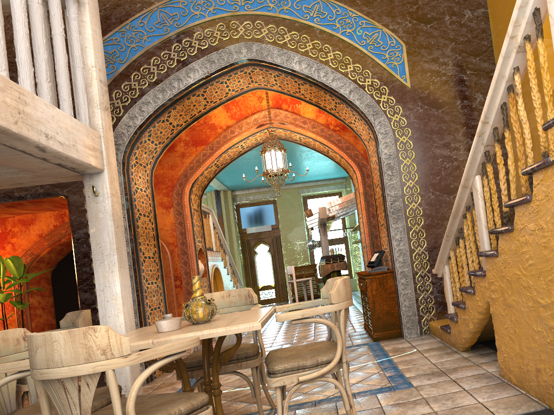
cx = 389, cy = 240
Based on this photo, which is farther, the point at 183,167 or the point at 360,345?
the point at 183,167

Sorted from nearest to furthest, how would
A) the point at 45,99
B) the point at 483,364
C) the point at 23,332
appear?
the point at 23,332, the point at 45,99, the point at 483,364

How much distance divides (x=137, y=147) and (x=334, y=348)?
5114 millimetres

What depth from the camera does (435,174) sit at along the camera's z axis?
711cm

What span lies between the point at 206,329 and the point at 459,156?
17.1ft

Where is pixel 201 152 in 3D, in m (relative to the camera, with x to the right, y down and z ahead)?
(-3.94, -1.85, 9.65)

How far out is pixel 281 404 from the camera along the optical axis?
309 cm

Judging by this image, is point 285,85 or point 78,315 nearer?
point 78,315

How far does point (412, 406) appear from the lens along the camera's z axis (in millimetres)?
3845

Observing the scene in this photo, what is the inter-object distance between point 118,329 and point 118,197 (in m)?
1.31

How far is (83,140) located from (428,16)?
5.24 meters

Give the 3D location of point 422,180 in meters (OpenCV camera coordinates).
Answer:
(0.52, -0.92, 7.07)

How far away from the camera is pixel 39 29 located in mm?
3638

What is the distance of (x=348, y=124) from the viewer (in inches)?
311

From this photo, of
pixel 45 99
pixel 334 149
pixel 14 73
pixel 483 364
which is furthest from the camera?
pixel 334 149

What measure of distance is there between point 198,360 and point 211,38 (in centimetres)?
500

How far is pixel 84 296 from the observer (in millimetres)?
6274

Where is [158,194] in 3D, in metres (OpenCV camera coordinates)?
(-4.75, -0.94, 9.49)

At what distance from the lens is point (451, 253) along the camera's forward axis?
5.60m

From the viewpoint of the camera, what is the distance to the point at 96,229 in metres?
4.37

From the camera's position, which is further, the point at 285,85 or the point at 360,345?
the point at 285,85

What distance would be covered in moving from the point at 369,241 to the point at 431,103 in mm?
3747

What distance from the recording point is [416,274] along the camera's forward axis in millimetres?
6991
